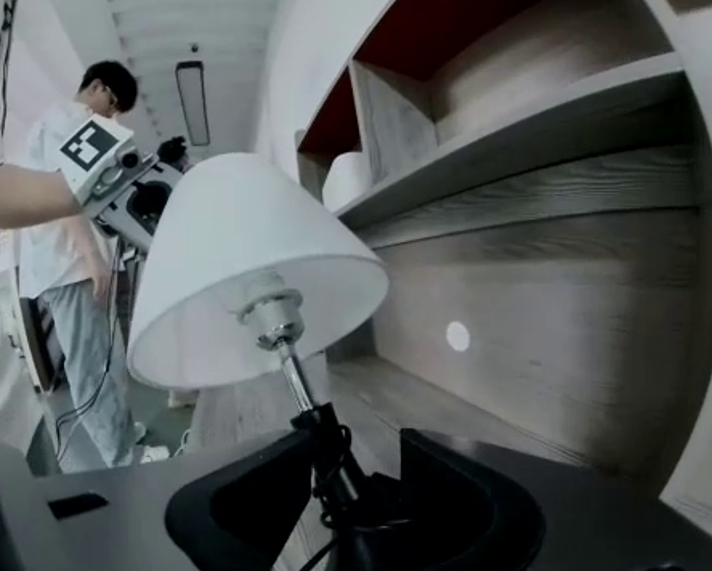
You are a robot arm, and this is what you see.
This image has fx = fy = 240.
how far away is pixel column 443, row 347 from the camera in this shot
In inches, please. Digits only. 15.8
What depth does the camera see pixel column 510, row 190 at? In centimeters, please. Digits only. 24.5
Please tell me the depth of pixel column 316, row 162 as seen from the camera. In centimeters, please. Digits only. 57.7
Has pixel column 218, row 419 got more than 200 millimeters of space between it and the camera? yes
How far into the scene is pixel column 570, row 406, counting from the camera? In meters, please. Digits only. 0.204
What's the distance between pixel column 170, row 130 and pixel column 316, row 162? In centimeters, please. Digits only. 309.0
